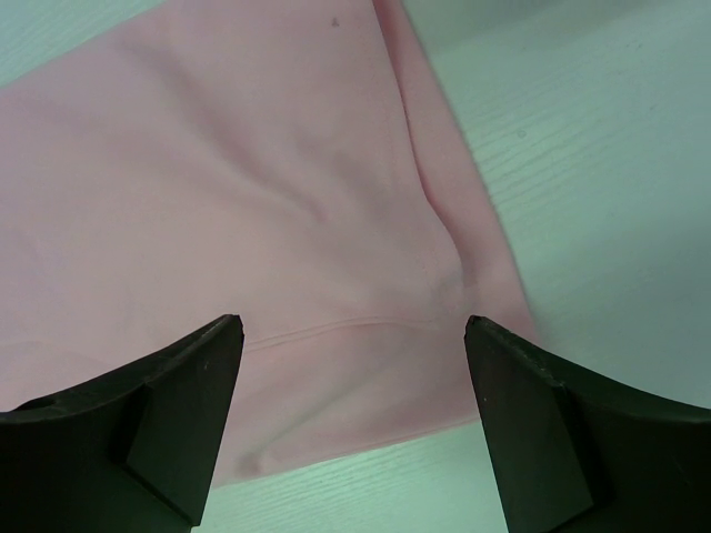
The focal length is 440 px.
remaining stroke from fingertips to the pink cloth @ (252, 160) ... 10 cm.
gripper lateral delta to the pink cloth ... 5 cm to the left.
